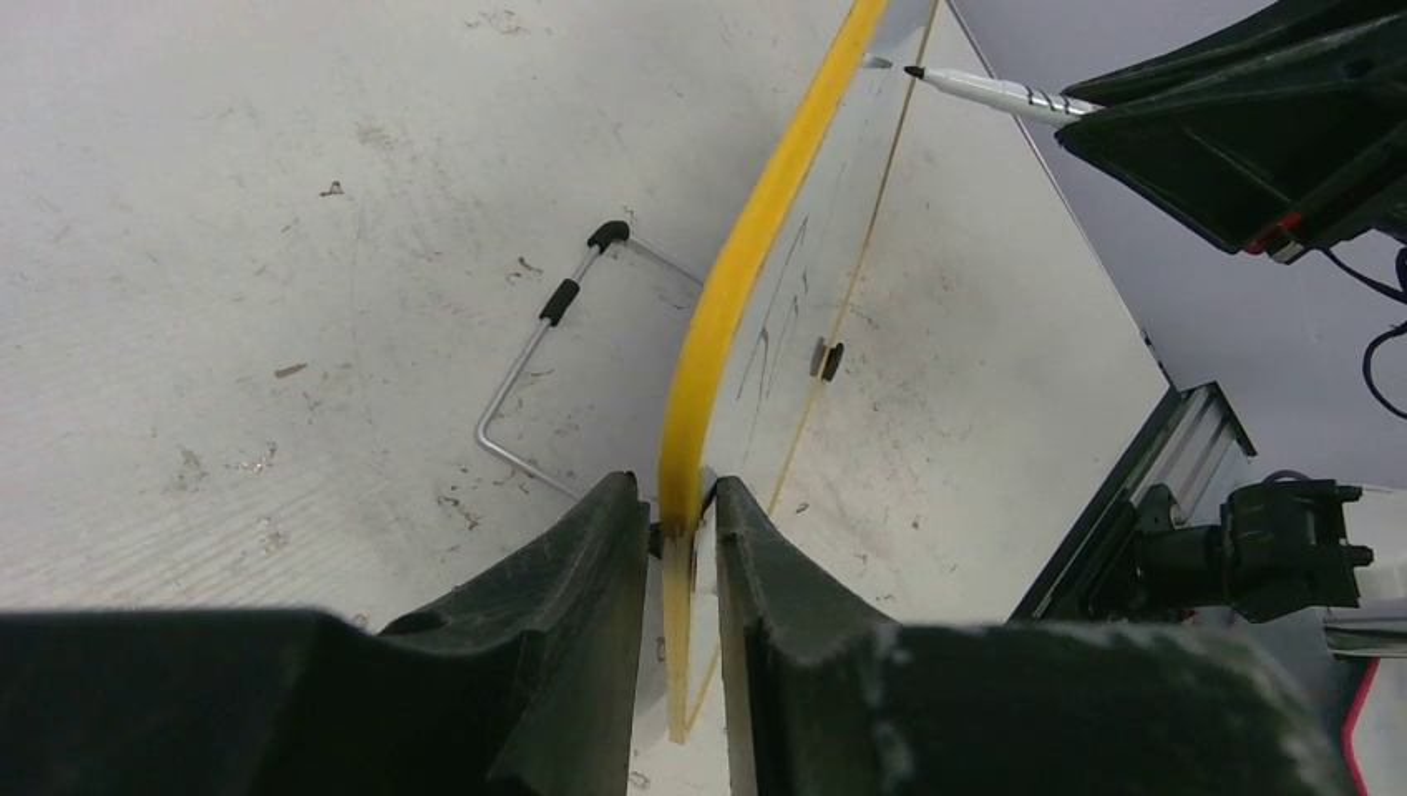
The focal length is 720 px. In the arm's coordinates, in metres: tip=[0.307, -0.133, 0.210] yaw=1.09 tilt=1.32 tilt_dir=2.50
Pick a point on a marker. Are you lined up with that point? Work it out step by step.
Marker: at (1052, 108)
Going straight down, the gripper lands at: (438, 592)
Offset right in the image ~ 0.135 m
Offset up in the image ~ 0.155 m
Image right, in the arm's axes = (cos(yaw), sin(yaw)) = (cos(1.09), sin(1.09)) = (0.462, 0.887)
Image up, in the arm's axes = (-sin(yaw), cos(yaw)) = (-0.887, 0.462)
Move = offset right * image right + offset up * image up = 0.135 * (0.462, 0.887) + 0.155 * (-0.887, 0.462) = (-0.075, 0.191) m
New position = tip + move = (0.307, -0.133) + (-0.075, 0.191) = (0.232, 0.058) m
Distance to move = sqrt((-0.075)**2 + 0.191**2) = 0.205 m
Lined up (within 0.02 m)? 0.205 >= 0.02, so no
